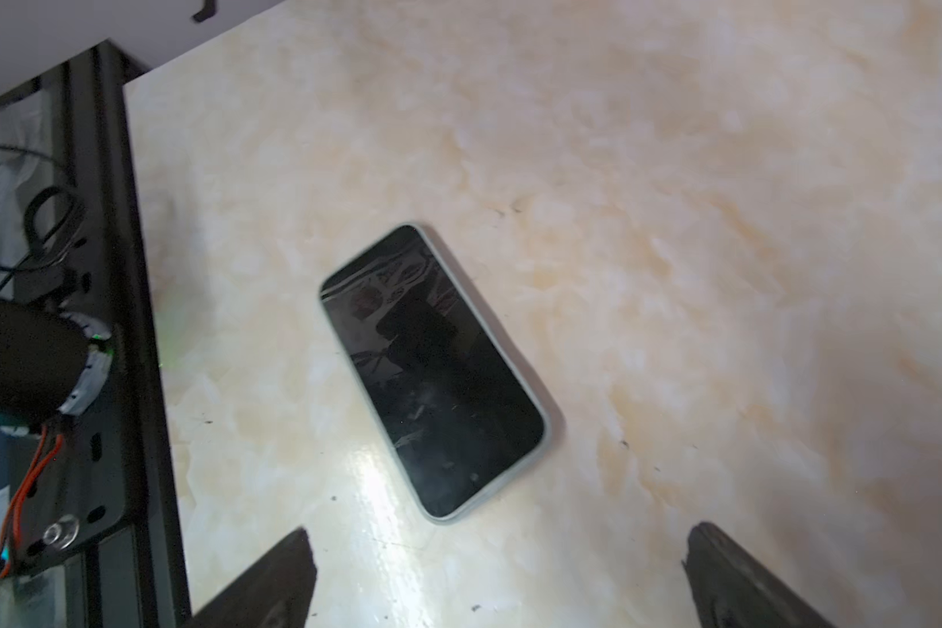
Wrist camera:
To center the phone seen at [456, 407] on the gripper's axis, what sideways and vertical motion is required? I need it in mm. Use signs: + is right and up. -25, -31
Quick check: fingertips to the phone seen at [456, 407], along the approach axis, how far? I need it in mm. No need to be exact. 96
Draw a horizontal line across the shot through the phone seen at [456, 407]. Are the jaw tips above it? no
